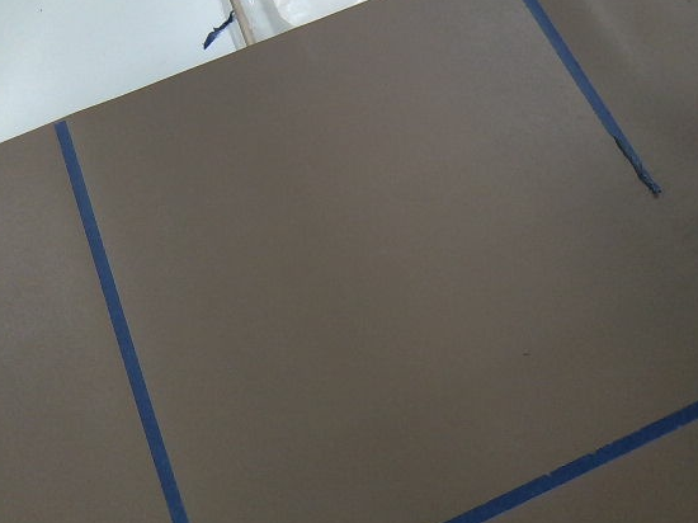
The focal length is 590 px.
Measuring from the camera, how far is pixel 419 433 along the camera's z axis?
402mm

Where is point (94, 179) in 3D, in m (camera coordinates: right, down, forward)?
(-0.201, -0.065, 0.474)

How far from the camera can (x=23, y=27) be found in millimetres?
636

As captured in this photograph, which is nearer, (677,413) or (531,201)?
(677,413)

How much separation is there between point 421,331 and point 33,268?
297 mm

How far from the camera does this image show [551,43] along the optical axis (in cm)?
48.0

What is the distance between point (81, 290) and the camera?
1.473 ft

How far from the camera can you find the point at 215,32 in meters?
0.619

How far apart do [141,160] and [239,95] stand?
94 millimetres

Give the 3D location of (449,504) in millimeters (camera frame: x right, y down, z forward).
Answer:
(66, 159, 388)

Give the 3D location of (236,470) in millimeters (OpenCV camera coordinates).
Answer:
(-76, 141, 405)

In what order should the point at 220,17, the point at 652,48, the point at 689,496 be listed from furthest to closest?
1. the point at 220,17
2. the point at 652,48
3. the point at 689,496

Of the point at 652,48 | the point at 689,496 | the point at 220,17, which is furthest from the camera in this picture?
the point at 220,17

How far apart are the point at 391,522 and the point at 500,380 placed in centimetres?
11.9

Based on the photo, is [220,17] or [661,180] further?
[220,17]

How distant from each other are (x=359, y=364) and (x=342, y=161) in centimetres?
15.9

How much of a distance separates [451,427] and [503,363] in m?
0.057

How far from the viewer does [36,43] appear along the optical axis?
24.78 inches

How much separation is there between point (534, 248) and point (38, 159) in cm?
39.7

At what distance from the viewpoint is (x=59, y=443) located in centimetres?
41.8

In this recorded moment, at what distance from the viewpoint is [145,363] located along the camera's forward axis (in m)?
0.430

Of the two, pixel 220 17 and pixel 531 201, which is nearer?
pixel 531 201

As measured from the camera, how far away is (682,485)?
38.0 cm
